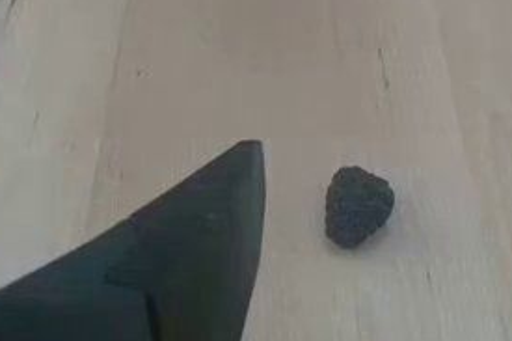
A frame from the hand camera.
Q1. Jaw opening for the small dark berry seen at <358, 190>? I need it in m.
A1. 0.022 m

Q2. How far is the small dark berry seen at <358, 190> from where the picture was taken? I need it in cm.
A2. 21.0 cm

